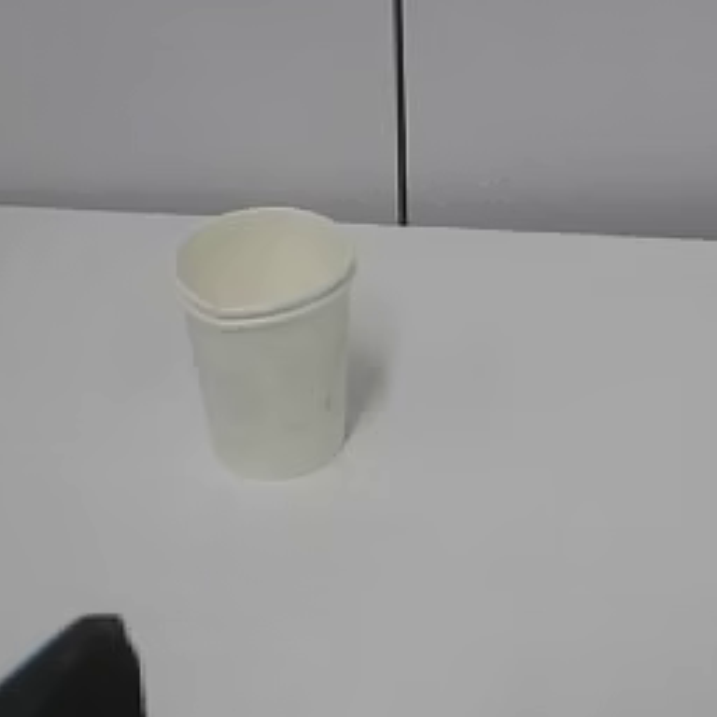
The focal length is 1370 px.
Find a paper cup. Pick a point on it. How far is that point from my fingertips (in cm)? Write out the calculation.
Where the fingertips would meet: pixel (505, 687), depth ≈ 12.1 cm
Paper cup: pixel (267, 275), depth ≈ 55.4 cm
Forward = object depth - fingertip depth = 55.4 - 12.1 = 43.3 cm
Right of the fingertips ≈ -10.0 cm
Down from the fingertips ≈ -7.5 cm
Straight-line distance = √(forward² + right² + down²) = √(43.3² + (-10.0)² + (-7.5)²) = 45.1 cm
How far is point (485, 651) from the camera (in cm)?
47.5
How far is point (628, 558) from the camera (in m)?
0.516
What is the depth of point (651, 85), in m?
0.691
